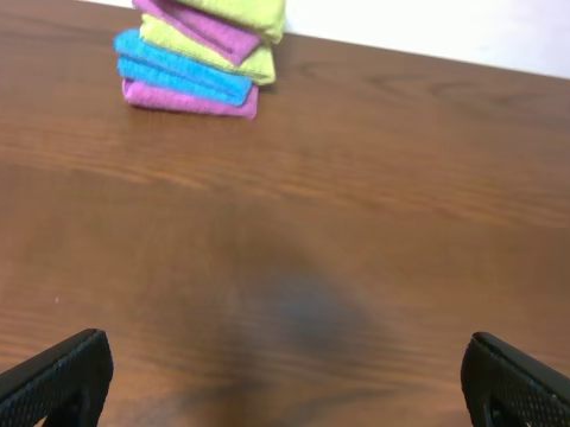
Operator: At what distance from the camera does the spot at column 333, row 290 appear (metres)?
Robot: That's 0.341 metres.
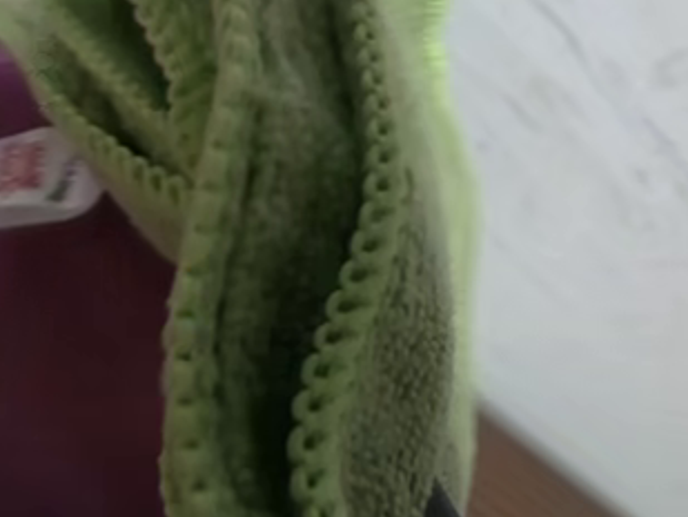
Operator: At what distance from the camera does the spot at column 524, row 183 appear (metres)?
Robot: That's 0.293 metres.
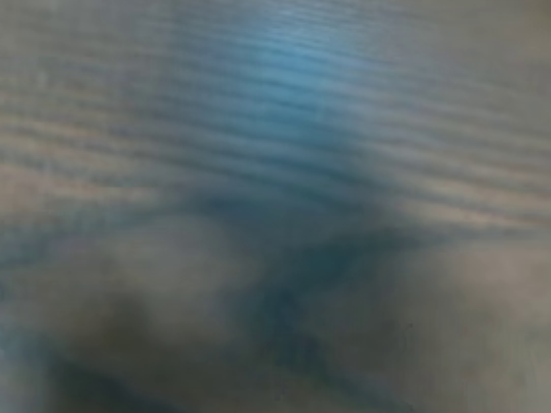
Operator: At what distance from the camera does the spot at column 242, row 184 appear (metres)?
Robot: That's 0.215 metres.
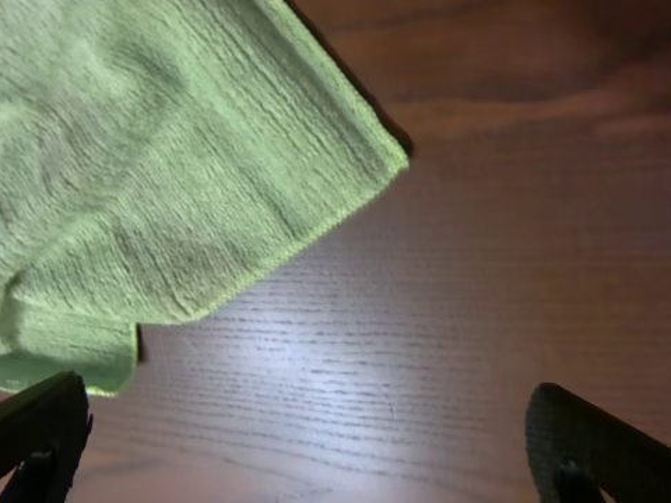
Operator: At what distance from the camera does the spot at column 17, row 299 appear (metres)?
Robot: That's 0.249 metres.
